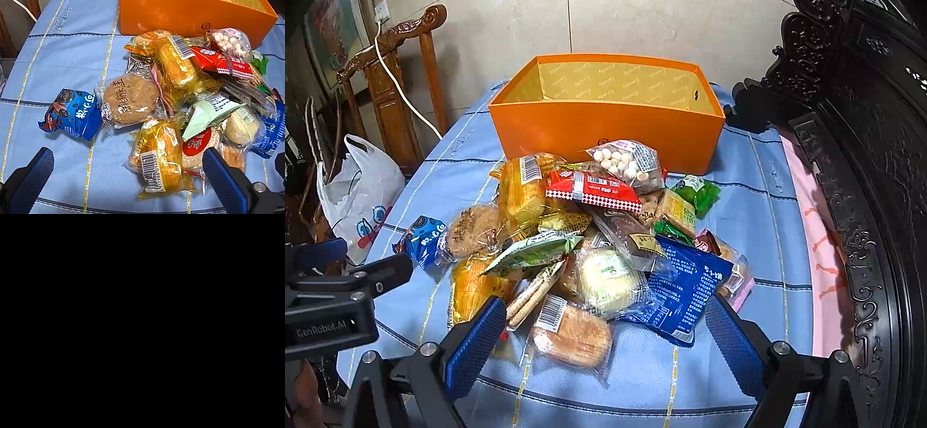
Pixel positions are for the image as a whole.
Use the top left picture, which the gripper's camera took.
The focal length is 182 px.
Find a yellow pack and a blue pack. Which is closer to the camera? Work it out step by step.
Yellow pack: at (162, 161), depth ≈ 19.0 cm
Blue pack: at (72, 115), depth ≈ 23.6 cm
Comparison: 19.0 < 23.6
Closer to the camera: yellow pack
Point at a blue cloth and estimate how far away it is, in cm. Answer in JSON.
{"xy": [71, 52], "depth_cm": 34.5}
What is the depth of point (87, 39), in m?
0.36
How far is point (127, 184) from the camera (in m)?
0.25
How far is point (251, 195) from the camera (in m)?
0.06
